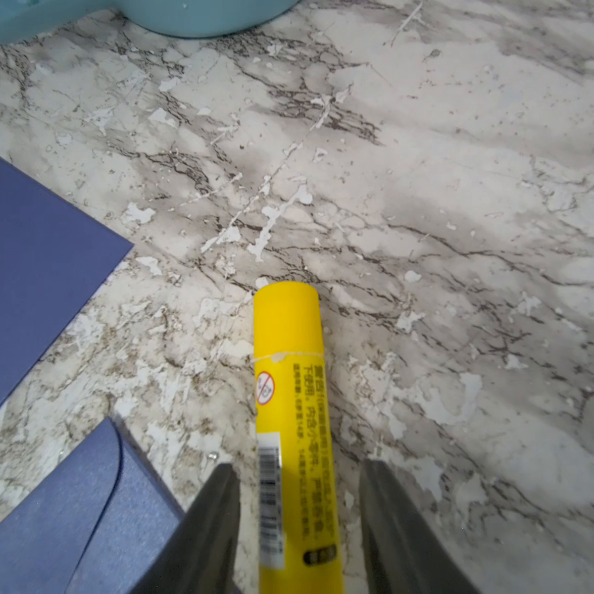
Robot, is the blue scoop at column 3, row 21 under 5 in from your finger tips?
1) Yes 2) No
2)
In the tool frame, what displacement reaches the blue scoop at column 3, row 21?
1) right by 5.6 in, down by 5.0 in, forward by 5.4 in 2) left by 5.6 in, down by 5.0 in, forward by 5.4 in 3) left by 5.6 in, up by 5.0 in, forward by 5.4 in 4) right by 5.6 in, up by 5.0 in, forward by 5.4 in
3)
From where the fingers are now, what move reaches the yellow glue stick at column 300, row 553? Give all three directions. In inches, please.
right by 0.1 in, down by 0.2 in, back by 0.5 in
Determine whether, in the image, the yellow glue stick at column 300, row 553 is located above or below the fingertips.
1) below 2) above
1)
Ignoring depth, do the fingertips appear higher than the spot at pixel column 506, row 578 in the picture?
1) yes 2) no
1)
